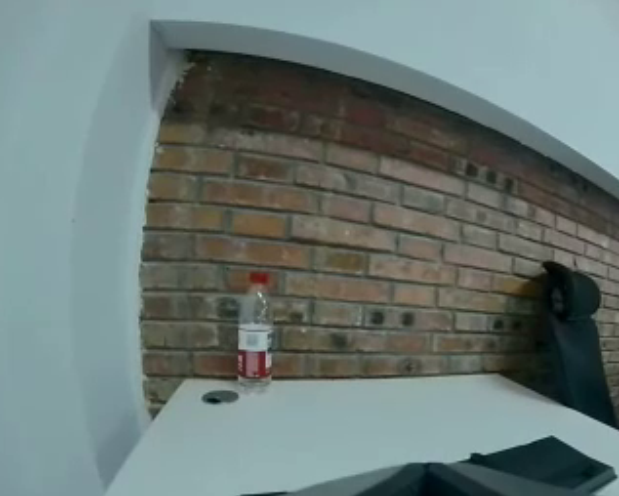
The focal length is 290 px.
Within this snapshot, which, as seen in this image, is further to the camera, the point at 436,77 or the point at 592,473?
the point at 436,77

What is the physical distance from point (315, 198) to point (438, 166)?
0.314 meters

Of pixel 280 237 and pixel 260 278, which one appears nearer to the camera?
pixel 260 278

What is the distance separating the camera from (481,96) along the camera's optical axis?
22.20 inches

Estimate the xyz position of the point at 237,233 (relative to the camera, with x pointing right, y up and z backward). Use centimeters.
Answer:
(-14.6, 3.1, -63.8)

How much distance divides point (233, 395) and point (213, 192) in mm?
395

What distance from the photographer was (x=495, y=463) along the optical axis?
0.235 metres

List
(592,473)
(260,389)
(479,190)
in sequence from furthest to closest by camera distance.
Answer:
(479,190), (260,389), (592,473)

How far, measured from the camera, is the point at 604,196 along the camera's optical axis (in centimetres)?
77.2

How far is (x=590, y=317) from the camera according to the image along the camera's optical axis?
63.7 centimetres

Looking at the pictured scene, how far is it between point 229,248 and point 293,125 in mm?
291

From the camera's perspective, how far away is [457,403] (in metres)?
0.473

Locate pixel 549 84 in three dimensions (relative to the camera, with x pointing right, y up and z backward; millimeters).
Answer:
(573, 482, -596)

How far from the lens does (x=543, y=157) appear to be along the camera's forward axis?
73.9 cm

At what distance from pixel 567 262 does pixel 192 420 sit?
108.6cm

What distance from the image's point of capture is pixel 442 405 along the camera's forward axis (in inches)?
18.53

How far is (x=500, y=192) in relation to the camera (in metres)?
0.711

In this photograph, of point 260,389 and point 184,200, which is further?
point 184,200

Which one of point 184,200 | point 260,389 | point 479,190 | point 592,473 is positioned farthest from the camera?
point 479,190

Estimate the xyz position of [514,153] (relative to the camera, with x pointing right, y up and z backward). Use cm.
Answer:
(55.8, 31.0, -72.5)

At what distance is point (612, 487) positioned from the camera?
0.500 ft

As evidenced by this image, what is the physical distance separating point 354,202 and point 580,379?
0.712 meters

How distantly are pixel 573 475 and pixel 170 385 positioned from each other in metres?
0.729
